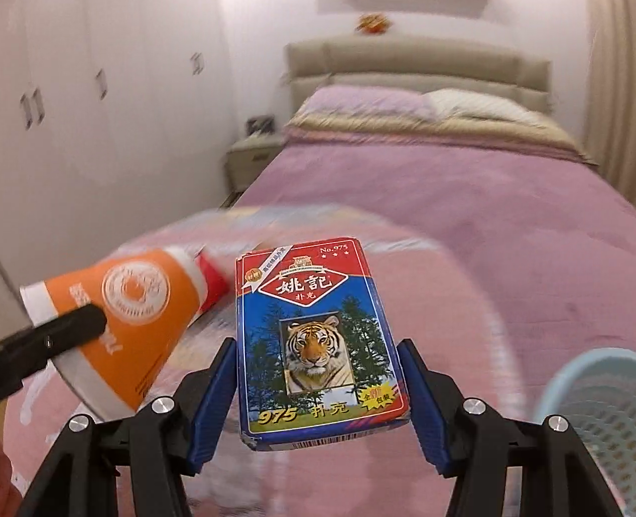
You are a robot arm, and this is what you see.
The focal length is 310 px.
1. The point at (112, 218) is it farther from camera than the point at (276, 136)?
No
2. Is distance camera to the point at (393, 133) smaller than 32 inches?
No
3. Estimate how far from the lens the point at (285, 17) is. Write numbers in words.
Sixty-seven inches
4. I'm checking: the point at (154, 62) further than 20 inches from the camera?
Yes
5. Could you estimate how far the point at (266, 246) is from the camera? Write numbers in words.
Fifteen inches
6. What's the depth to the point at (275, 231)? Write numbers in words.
Sixteen inches
